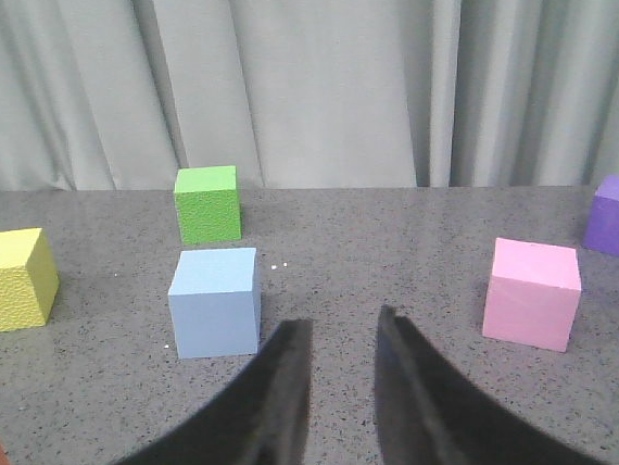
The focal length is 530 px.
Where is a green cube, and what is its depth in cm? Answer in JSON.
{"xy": [205, 193], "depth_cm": 53.3}
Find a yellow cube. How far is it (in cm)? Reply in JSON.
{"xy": [25, 274], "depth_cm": 42.0}
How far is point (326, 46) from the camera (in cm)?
61.1
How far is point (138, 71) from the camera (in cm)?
61.1
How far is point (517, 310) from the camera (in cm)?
40.8
